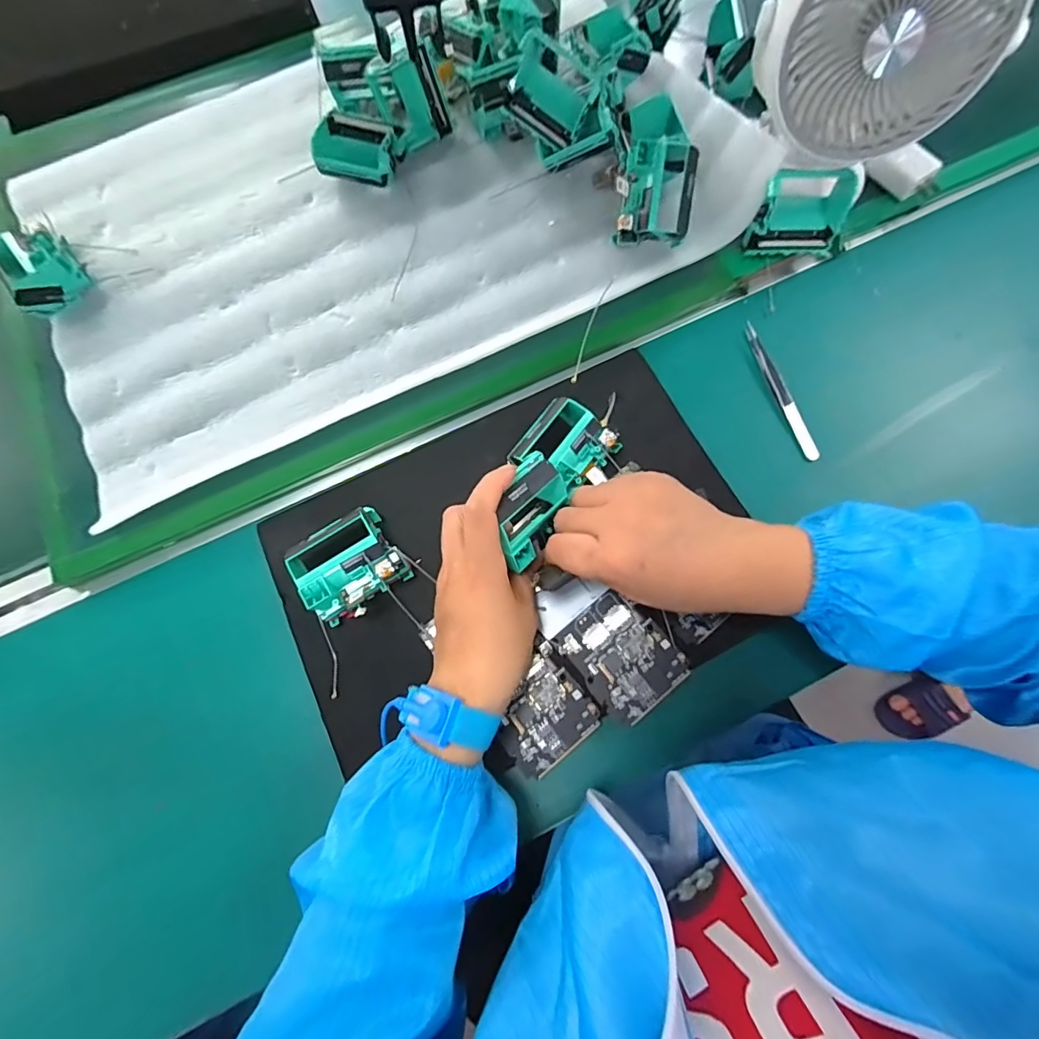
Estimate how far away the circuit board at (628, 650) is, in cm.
34.5
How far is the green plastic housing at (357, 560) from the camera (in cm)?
35.6
